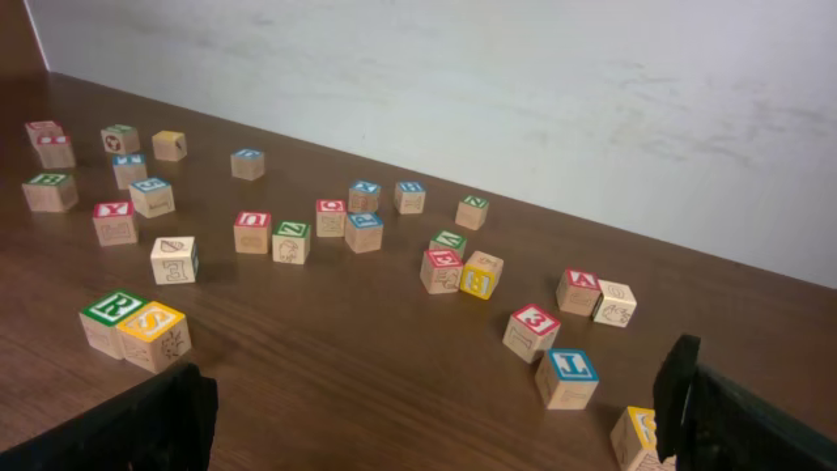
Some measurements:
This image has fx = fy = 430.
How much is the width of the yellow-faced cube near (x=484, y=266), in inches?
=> Around 1.2 in.
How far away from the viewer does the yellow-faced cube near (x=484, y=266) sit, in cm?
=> Around 40.2 cm.
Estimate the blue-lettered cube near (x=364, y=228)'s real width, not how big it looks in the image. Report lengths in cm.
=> Around 3.8 cm.
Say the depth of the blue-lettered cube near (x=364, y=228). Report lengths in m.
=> Around 0.435 m.
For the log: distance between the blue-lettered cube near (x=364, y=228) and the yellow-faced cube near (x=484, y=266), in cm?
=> Around 12.7 cm.
